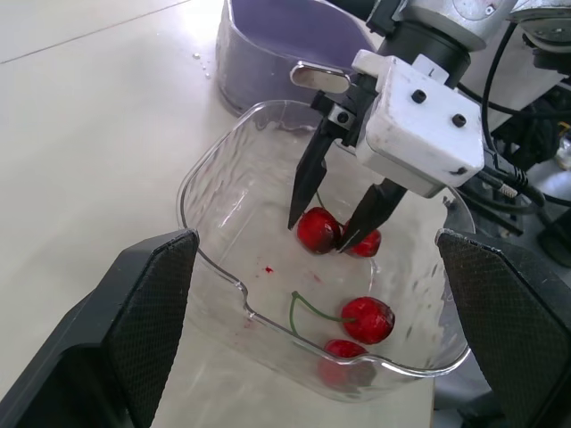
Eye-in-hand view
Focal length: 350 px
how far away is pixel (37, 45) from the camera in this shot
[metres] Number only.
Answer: 0.299
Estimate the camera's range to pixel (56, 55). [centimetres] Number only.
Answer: 29.6
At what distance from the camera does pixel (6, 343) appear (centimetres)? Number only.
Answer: 15.6
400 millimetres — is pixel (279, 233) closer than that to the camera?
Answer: yes
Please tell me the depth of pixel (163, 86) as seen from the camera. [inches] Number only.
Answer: 12.5
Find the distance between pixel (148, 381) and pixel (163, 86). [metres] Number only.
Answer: 0.304
